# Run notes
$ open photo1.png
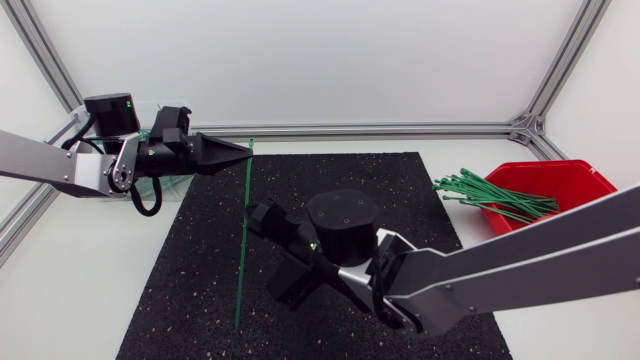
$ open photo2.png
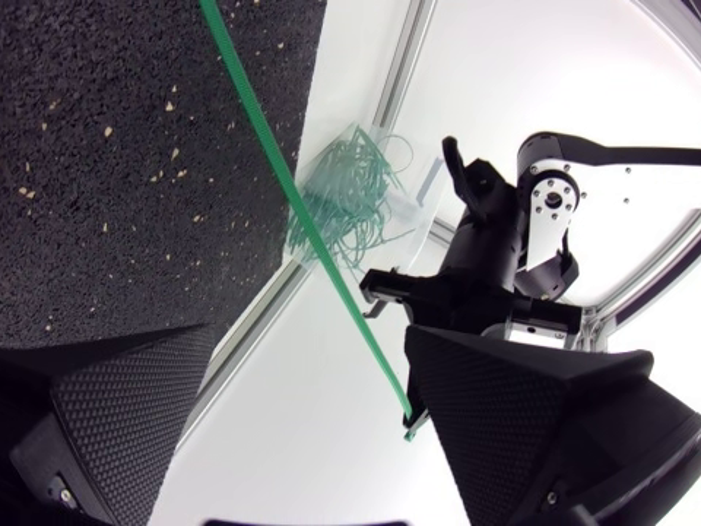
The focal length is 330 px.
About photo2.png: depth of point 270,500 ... 418 millimetres
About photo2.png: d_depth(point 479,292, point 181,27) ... 81 millimetres
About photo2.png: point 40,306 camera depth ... 112 millimetres
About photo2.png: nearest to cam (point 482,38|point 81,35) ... Point 81,35
